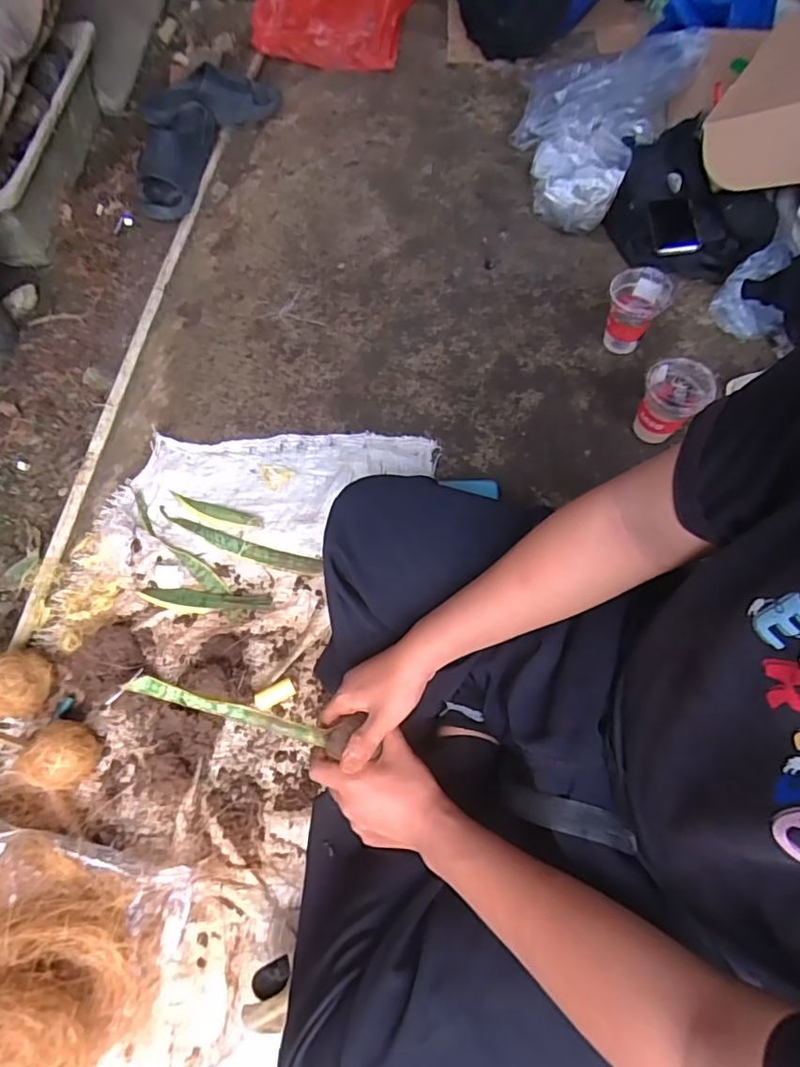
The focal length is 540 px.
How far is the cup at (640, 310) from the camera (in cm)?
90.1
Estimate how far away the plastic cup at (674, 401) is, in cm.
82.1
